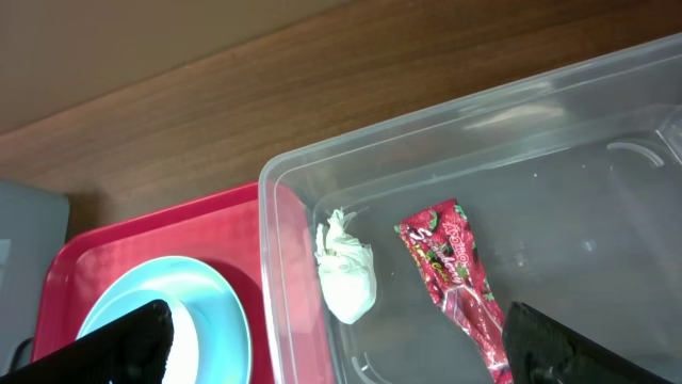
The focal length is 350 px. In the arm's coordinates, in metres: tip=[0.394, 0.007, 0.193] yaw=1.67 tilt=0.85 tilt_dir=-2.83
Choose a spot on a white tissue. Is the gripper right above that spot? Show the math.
White tissue: pixel (344, 256)
Going straight down, the gripper lands at: (395, 329)
Offset right in the picture: about -0.034 m
Offset up in the picture: about 0.053 m
Picture right, in the arm's axes = (cos(yaw), sin(yaw)) = (cos(1.67), sin(1.67)) = (-0.099, 0.995)
Picture up, in the arm's axes = (-sin(yaw), cos(yaw)) = (-0.995, -0.099)
Move = offset right * picture right + offset up * picture up = -0.034 * (-0.099, 0.995) + 0.053 * (-0.995, -0.099) = (-0.049, -0.039) m
New position = tip + move = (0.394, 0.007) + (-0.049, -0.039) = (0.345, -0.032) m
Length of the move = sqrt((-0.049)^2 + (-0.039)^2) = 0.063 m
Lined up (within 0.02 m)? 0.063 >= 0.02, so no
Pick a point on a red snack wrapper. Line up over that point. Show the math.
Red snack wrapper: pixel (434, 233)
Going straight down, the gripper lands at: (395, 329)
Offset right in the picture: about 0.036 m
Offset up in the picture: about 0.073 m
Picture right, in the arm's axes = (cos(yaw), sin(yaw)) = (cos(1.67), sin(1.67)) = (-0.099, 0.995)
Picture up, in the arm's axes = (-sin(yaw), cos(yaw)) = (-0.995, -0.099)
Move = offset right * picture right + offset up * picture up = 0.036 * (-0.099, 0.995) + 0.073 * (-0.995, -0.099) = (-0.076, 0.029) m
New position = tip + move = (0.394, 0.007) + (-0.076, 0.029) = (0.318, 0.036) m
Length of the move = sqrt((-0.076)^2 + 0.029^2) = 0.081 m
Already lined up (within 0.02 m)? 0.081 >= 0.02, so no
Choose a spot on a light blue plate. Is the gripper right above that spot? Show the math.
Light blue plate: pixel (174, 278)
Going straight down, the gripper lands at: (395, 329)
Offset right in the picture: about -0.212 m
Offset up in the picture: about 0.044 m
Picture right, in the arm's axes = (cos(yaw), sin(yaw)) = (cos(1.67), sin(1.67)) = (-0.099, 0.995)
Picture up, in the arm's axes = (-sin(yaw), cos(yaw)) = (-0.995, -0.099)
Move = offset right * picture right + offset up * picture up = -0.212 * (-0.099, 0.995) + 0.044 * (-0.995, -0.099) = (-0.023, -0.215) m
New position = tip + move = (0.394, 0.007) + (-0.023, -0.215) = (0.371, -0.208) m
Length of the move = sqrt((-0.023)^2 + (-0.215)^2) = 0.216 m
Lined up (within 0.02 m)? 0.216 >= 0.02, so no
